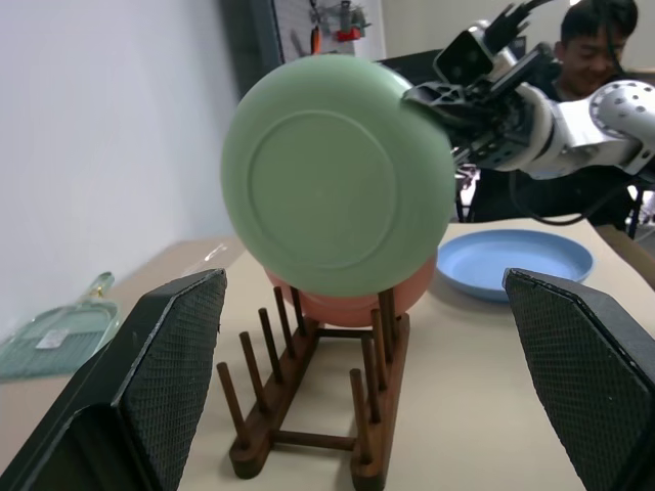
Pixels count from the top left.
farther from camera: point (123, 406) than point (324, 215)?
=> No
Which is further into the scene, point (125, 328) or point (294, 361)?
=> point (294, 361)
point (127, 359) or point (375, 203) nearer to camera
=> point (127, 359)
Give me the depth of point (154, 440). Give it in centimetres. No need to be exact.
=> 6
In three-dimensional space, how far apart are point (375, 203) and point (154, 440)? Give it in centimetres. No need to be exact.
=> 22
